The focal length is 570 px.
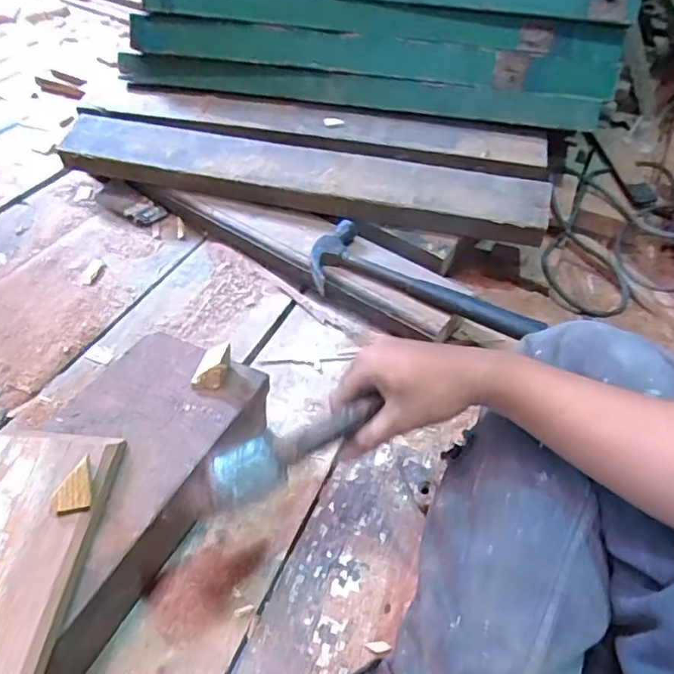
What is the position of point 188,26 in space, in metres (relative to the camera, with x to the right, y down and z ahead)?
(-0.238, -0.499, 0.918)

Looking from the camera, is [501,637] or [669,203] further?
[669,203]

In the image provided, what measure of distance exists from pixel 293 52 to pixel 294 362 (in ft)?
1.728

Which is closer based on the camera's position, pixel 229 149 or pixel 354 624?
pixel 354 624

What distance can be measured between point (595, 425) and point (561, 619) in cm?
12.9

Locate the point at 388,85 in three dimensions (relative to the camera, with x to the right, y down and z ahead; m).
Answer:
(0.082, -0.400, 0.908)

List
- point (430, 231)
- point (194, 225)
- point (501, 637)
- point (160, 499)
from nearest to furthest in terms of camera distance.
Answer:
point (501, 637) < point (160, 499) < point (430, 231) < point (194, 225)

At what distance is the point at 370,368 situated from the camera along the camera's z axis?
1.405ft

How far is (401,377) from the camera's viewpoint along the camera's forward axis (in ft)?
1.368

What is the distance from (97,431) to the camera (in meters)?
0.525

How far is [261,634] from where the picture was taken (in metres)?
0.486

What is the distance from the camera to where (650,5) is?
1365 mm

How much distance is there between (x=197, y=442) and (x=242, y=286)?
0.355 metres

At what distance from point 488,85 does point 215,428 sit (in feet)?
2.235

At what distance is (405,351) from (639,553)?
0.673 feet

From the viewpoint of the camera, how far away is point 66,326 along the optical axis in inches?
29.17

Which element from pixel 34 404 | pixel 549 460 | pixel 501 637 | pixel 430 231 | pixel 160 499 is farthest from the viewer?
pixel 430 231

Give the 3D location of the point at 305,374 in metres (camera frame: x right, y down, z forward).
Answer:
(-0.038, 0.047, 0.710)

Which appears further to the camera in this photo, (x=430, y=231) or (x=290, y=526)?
(x=430, y=231)

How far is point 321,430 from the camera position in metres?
0.417

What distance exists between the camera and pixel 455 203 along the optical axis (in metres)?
0.807

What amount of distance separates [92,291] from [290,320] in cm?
28.1

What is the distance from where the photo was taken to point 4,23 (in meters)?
1.485
